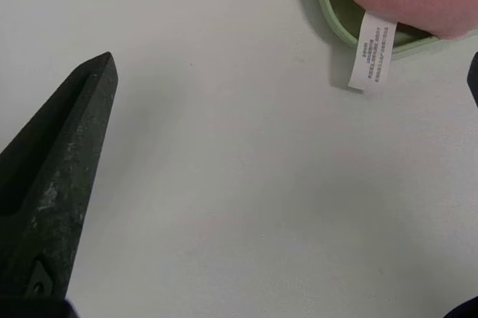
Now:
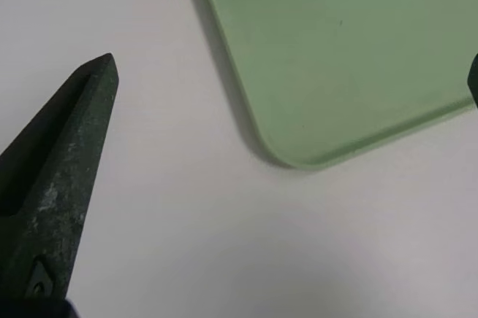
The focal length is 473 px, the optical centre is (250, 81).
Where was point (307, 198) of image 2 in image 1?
[368, 92]
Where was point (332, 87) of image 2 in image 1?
out of view
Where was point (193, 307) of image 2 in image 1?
[243, 196]
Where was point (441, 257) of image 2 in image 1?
out of view
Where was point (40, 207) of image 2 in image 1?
on the gripper
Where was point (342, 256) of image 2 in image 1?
[405, 155]
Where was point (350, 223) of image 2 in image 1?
[415, 121]
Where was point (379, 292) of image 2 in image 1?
[444, 197]
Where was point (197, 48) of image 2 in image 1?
out of view
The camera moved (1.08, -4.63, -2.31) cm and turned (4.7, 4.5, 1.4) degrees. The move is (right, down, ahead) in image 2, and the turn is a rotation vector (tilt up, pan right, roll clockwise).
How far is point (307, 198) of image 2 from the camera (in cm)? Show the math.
Same point in image 1: (368, 92)
Lens distortion: small
With the camera's turn undone = (368, 92) rotated by (-4.7, -4.5, -1.4) degrees = (330, 128)
Disparity in y = 128 - 198 = -70 px
Pixels from centre = 128 - 81 = 47 px
Depth = (focal length * move down - pixels from centre * move ahead) / disparity = (473 * (-4.63) - 47 * (-2.31)) / (-70) = (-2189.99 - (-108.57)) / (-70) = -2081.42 / (-70) = 29.7 cm
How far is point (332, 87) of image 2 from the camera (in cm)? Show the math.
Same point in image 1: out of view, so can't triangulate
Depth by eye ~ 31.4 cm
